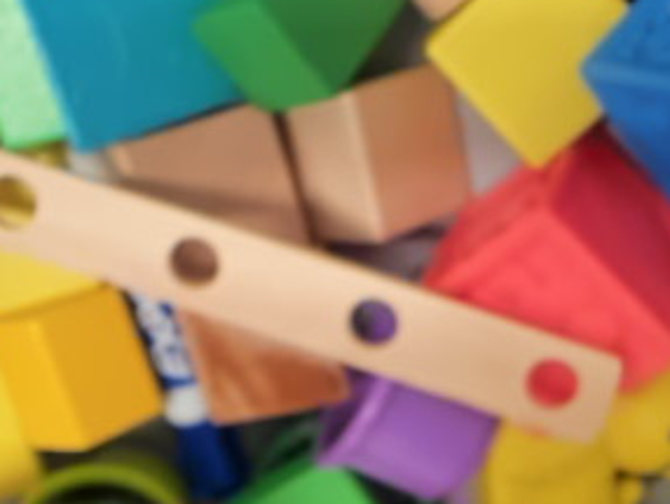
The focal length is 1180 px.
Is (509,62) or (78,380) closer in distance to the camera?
(509,62)

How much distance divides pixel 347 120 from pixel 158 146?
0.170ft

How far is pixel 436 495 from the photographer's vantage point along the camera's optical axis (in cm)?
33.7

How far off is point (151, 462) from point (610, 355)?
147 millimetres

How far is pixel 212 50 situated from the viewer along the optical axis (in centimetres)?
32.2

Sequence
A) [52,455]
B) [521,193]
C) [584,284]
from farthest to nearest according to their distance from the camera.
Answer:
[52,455] > [521,193] > [584,284]

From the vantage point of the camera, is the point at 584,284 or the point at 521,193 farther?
the point at 521,193

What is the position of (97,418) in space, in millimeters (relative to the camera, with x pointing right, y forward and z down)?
(-68, 344, 48)

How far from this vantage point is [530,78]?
1.008 feet

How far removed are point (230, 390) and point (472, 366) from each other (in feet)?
0.270

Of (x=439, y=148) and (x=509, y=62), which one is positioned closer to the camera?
(x=509, y=62)

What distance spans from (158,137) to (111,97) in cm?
2.3

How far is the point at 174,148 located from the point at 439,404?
10.0 centimetres

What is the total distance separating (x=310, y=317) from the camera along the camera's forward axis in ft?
1.020

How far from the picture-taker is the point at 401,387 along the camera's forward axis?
12.56 inches

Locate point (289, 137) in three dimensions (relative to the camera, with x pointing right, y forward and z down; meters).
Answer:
(-0.013, 0.348, -0.033)

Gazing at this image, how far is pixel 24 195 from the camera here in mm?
335

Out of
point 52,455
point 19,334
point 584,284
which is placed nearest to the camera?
point 584,284

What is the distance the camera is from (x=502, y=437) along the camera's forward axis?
332mm

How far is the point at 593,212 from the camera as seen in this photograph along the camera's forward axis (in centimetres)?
30.2

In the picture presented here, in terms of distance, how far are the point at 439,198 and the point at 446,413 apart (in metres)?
0.065

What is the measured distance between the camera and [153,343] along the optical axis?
0.357 m

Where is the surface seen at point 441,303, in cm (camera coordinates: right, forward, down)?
(2.8, 30.5, 1.3)
